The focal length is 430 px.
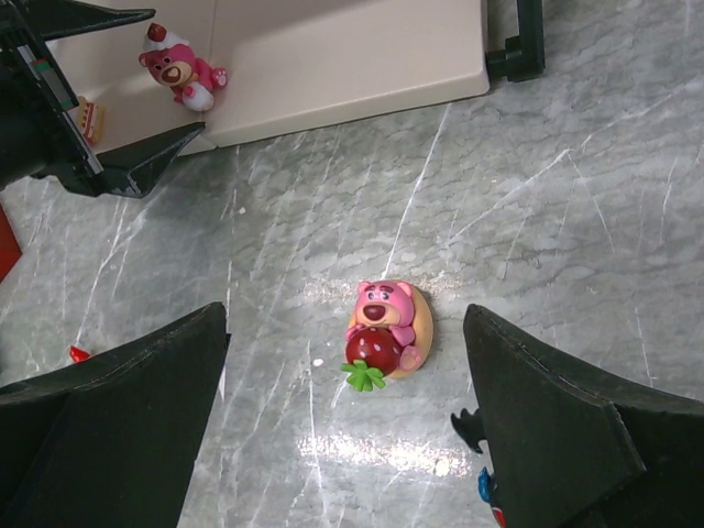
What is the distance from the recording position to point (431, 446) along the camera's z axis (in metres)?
0.266

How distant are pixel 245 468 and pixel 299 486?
0.154ft

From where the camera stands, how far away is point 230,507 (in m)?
0.318

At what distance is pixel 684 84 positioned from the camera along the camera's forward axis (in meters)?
0.243

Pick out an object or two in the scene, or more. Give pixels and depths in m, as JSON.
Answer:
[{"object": "veined grey marble table", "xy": [572, 220], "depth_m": 0.255}, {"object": "round pink strawberry bear", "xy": [385, 336], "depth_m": 0.243}]

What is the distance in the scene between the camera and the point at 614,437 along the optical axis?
6.0 cm

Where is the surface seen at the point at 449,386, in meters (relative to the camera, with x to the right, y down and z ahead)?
(0.056, 0.078, 0.268)

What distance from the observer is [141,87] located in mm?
403

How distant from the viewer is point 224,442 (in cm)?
32.9

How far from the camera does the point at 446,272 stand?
0.922ft

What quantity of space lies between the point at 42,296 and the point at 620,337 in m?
0.528

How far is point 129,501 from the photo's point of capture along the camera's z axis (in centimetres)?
8.8

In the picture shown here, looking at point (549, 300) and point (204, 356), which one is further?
point (549, 300)

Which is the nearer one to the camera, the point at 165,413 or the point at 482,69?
the point at 165,413

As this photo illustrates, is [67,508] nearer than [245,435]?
Yes

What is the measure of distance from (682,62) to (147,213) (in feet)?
1.391

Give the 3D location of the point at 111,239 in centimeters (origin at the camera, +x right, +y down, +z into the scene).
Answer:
(-24.4, -2.2, 42.3)

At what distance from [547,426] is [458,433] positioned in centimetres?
18.9
